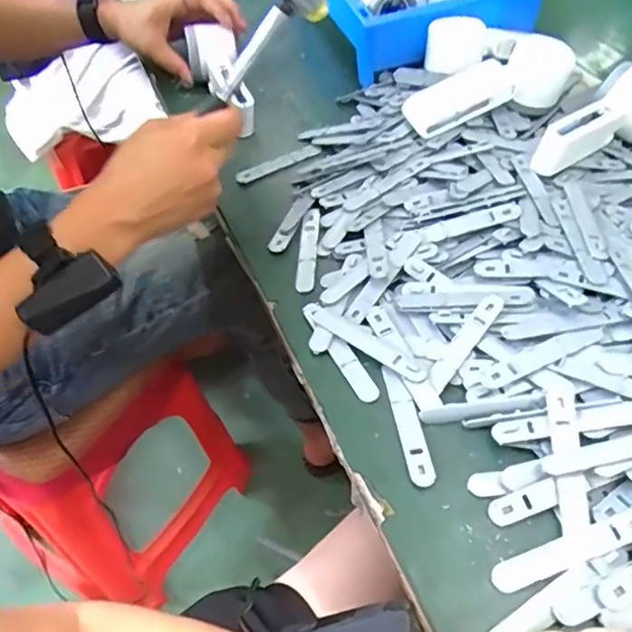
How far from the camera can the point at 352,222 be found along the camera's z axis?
1.619 ft

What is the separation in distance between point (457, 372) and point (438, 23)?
399 millimetres

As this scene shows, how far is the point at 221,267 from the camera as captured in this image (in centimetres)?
69.2

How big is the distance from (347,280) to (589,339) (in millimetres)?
179

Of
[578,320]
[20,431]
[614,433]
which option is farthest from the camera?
[20,431]

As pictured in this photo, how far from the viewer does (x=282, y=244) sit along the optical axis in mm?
496

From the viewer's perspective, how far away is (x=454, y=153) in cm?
53.1

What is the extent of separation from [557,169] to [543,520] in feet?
0.994

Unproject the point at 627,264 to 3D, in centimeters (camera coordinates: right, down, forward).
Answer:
(22.6, -3.7, 41.3)

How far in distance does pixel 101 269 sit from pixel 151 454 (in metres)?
0.830

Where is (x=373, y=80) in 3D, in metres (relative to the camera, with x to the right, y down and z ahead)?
(0.066, -0.272, 0.654)

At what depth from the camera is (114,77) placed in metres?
1.124

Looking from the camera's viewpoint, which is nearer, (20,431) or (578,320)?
(578,320)

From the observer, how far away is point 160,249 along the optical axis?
2.115ft

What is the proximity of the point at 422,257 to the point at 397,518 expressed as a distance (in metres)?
0.202

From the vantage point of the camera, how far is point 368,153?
532 mm

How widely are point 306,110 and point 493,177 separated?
0.899 feet

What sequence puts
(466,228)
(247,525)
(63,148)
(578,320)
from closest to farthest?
(578,320), (466,228), (247,525), (63,148)

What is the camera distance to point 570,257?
0.424 m

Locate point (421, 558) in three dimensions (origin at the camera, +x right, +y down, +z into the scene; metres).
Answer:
(0.061, 0.140, 0.329)

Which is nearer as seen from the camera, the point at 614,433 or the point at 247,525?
the point at 614,433

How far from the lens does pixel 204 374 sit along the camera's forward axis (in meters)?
1.307
